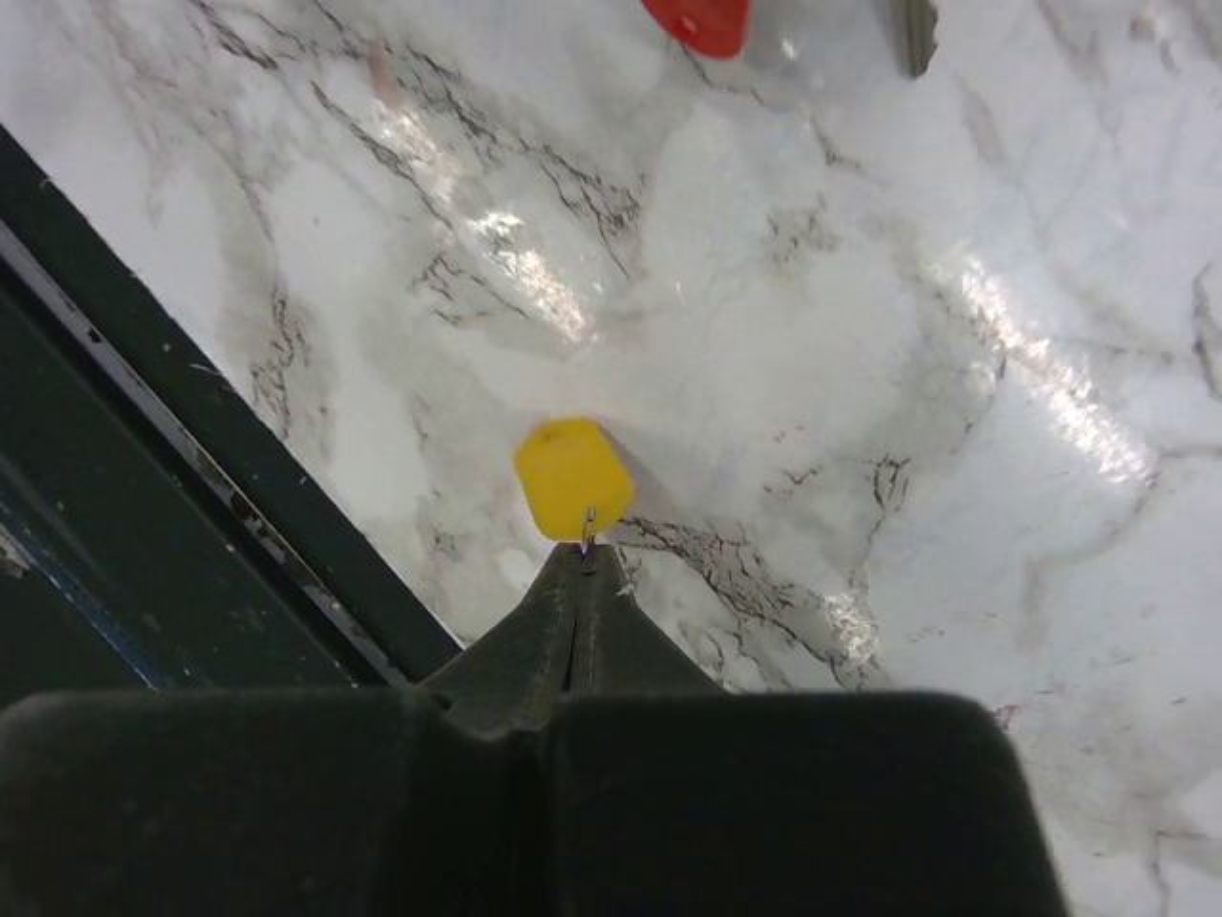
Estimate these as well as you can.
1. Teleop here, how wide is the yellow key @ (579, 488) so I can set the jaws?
23 millimetres
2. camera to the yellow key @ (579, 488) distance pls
171 millimetres
